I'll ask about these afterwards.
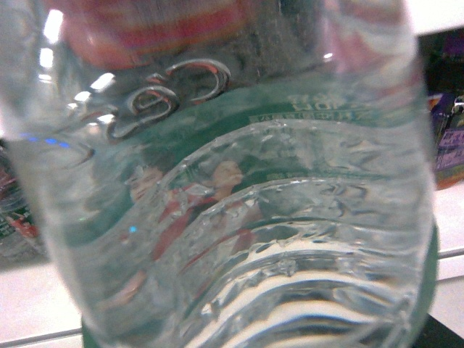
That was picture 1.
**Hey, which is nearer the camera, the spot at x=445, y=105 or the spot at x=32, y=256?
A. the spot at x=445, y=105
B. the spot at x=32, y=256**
A

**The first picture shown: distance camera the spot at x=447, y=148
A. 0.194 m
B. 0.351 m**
B

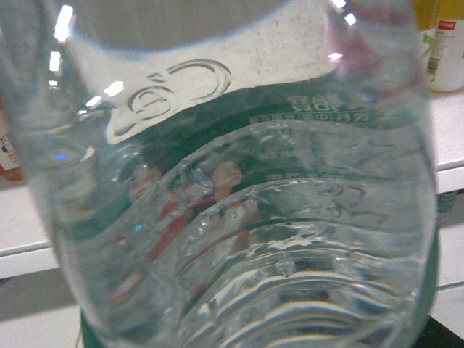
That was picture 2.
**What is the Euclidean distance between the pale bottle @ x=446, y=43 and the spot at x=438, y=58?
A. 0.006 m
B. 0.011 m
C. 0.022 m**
C

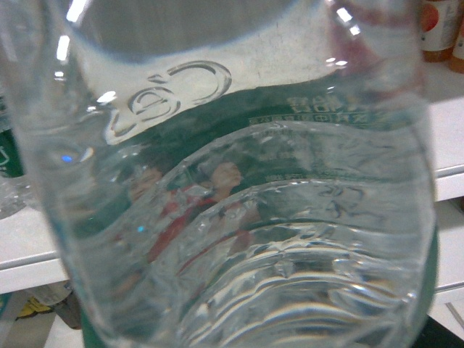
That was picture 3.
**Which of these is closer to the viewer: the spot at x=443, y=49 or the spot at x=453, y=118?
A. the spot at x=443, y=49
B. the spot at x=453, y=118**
B

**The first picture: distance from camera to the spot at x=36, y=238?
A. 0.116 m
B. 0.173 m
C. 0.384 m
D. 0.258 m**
C

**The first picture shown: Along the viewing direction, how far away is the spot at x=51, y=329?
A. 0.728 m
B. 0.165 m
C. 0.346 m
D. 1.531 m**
C

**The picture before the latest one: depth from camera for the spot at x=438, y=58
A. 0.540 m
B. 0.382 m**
B

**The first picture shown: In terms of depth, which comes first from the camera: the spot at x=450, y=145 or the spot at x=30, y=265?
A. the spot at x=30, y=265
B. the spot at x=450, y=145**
B

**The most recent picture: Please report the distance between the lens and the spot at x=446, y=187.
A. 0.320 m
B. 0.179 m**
A

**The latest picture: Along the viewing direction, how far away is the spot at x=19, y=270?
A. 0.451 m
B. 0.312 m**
B

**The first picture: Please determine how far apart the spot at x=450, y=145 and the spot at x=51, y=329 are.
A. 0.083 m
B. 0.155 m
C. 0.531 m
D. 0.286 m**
C

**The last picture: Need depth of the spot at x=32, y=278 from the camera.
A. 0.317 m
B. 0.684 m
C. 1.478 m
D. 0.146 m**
A

